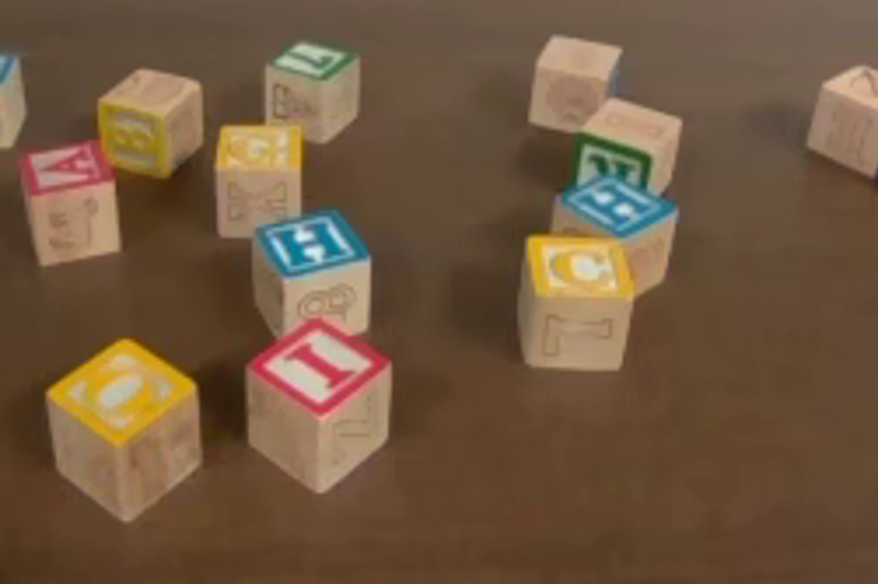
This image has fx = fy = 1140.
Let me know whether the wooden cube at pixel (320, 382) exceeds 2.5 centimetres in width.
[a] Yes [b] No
[a] Yes
